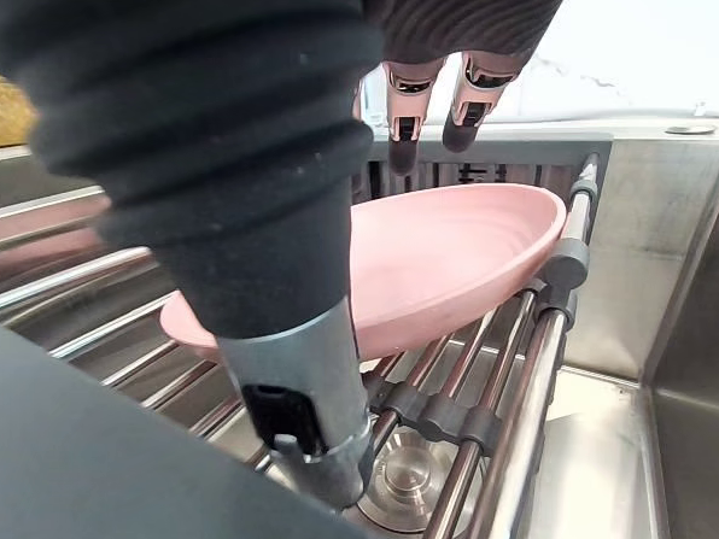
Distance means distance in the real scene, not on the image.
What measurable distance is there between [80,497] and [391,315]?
9.5cm

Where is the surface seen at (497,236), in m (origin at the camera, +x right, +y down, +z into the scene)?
(0.087, -0.020, 0.233)

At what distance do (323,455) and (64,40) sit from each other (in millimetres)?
77

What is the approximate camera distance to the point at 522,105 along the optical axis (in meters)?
0.405

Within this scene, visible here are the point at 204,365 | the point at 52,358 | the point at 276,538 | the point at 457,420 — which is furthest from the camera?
the point at 204,365

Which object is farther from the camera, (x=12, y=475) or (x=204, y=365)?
(x=204, y=365)

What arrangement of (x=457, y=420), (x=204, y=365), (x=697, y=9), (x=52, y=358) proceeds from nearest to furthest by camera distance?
(x=52, y=358)
(x=457, y=420)
(x=204, y=365)
(x=697, y=9)

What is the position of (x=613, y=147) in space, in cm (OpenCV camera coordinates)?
(21.5, -10.3, 32.0)

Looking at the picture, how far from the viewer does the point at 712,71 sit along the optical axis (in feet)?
1.072

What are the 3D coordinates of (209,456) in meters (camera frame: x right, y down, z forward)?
(-0.024, 0.030, 0.056)

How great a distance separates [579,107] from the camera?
0.380 m

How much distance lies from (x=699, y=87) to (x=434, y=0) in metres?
0.401

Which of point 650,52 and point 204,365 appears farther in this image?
point 650,52

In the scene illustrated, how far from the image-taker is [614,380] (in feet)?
1.217

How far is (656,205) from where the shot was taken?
0.316 m

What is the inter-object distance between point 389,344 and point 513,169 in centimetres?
27.8

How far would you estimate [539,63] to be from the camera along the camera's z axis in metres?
0.387

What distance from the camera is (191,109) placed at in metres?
0.041

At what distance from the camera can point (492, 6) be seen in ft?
0.245

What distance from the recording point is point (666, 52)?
0.339 meters

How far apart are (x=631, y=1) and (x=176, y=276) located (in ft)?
1.532

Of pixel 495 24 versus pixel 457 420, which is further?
pixel 457 420

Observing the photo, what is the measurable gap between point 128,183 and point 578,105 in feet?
1.462
